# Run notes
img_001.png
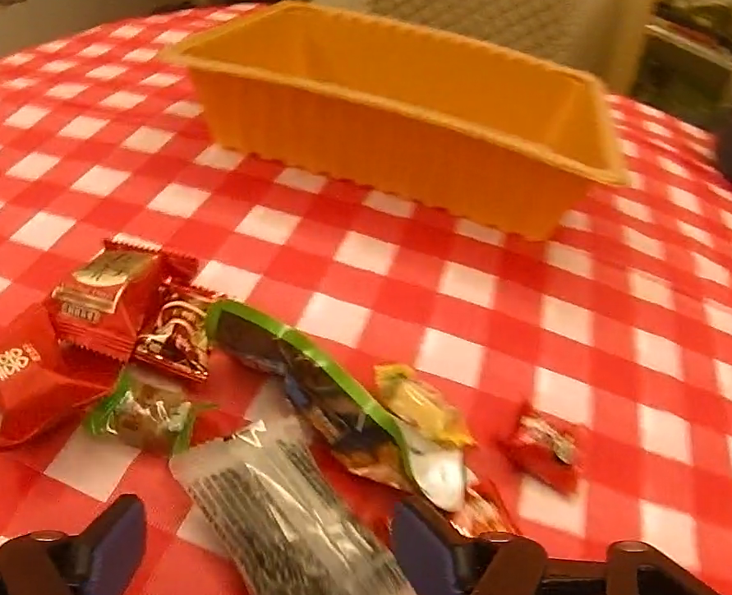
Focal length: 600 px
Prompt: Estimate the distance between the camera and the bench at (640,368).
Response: 11.5 inches

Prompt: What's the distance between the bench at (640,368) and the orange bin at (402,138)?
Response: 6.9 inches

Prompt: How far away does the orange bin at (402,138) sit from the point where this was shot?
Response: 13.1 inches

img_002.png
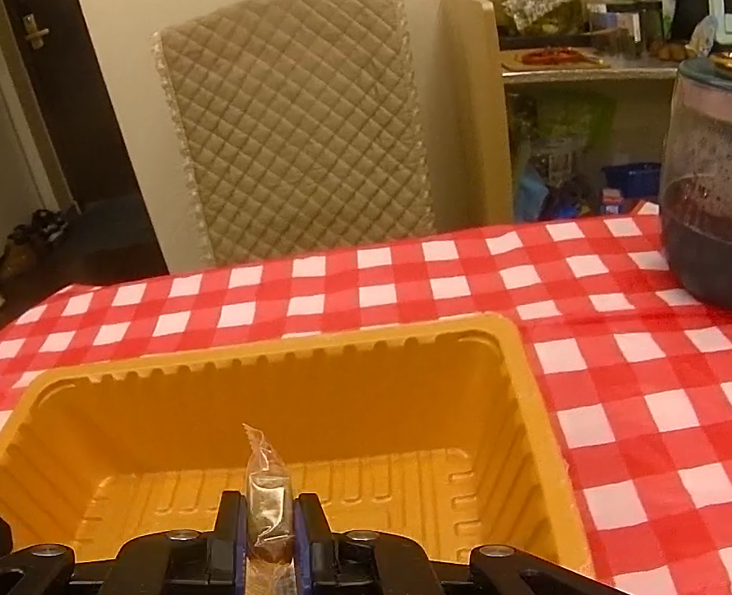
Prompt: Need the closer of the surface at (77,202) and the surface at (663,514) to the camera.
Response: The surface at (663,514)

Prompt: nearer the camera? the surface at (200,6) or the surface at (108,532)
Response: The surface at (108,532)

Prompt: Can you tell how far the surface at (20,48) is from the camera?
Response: 102.3 inches

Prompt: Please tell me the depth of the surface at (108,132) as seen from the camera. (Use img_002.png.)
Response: 112.7 inches

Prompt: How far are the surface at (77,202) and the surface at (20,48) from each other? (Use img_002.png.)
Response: 36.4 inches

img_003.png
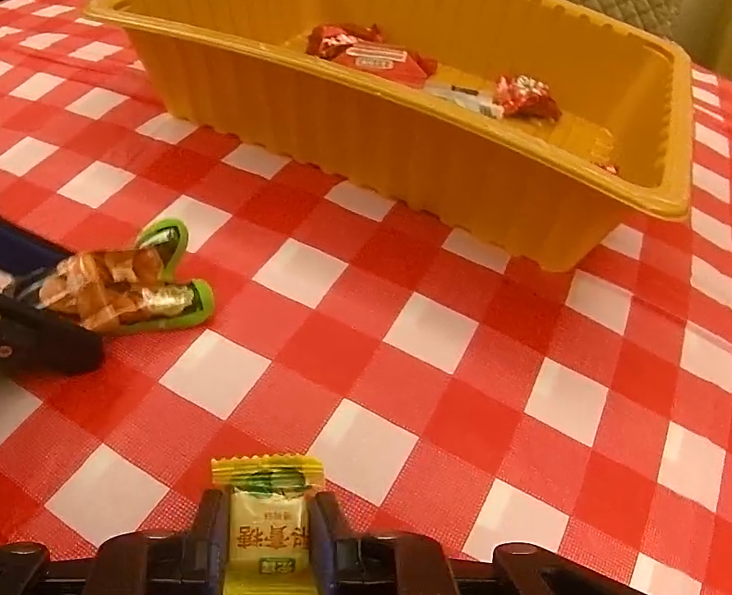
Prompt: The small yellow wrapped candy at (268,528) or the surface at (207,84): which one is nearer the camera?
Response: The small yellow wrapped candy at (268,528)

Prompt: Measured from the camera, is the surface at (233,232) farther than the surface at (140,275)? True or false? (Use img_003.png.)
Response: True

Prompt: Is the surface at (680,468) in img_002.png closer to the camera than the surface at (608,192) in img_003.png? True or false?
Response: False

